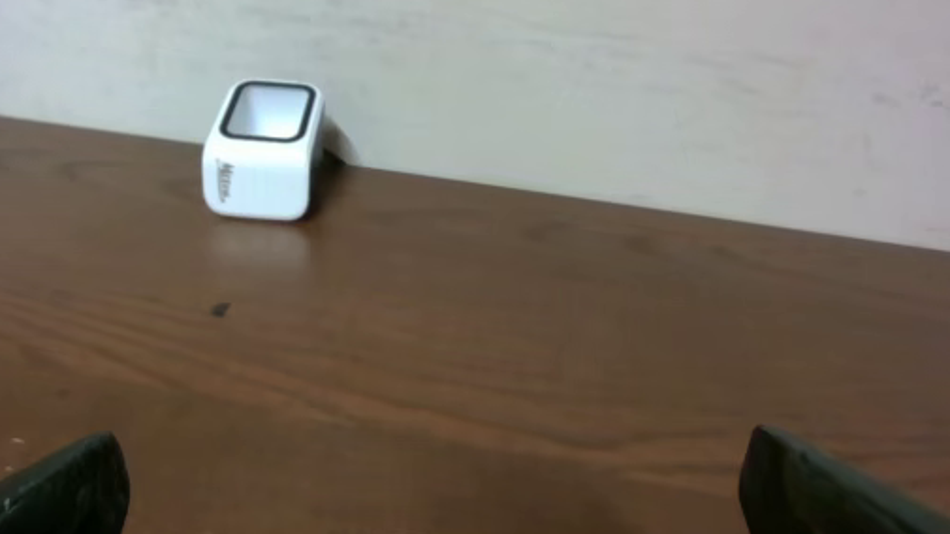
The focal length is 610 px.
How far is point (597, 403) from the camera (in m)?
0.350
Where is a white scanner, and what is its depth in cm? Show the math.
Pixel: (262, 155)
Edge pixels: (205, 144), (319, 154)
Size in pixels = √((319 - 205)² + (154 - 144)²) = 114 px
True size ≈ 9.1 cm
Depth = focal length · true size / size in pixels = 610 · 9.1 / 114 = 48.7 cm
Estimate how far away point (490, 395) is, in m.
0.350
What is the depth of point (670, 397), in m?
0.357
